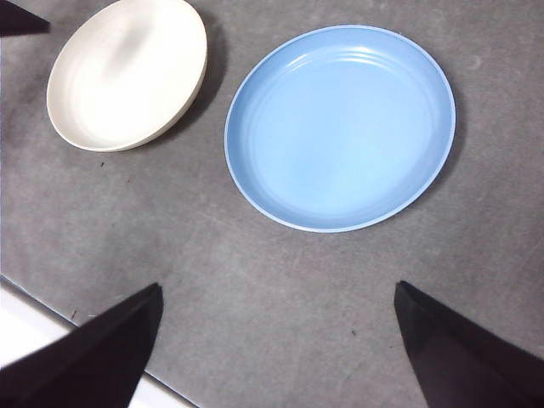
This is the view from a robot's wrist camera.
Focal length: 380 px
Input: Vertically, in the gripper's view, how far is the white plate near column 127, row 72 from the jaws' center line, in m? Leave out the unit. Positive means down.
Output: -0.051
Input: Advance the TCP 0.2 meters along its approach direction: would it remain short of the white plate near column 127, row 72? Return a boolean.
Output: true
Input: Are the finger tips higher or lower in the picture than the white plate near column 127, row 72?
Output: lower
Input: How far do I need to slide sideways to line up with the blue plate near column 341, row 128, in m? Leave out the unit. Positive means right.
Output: 0.058
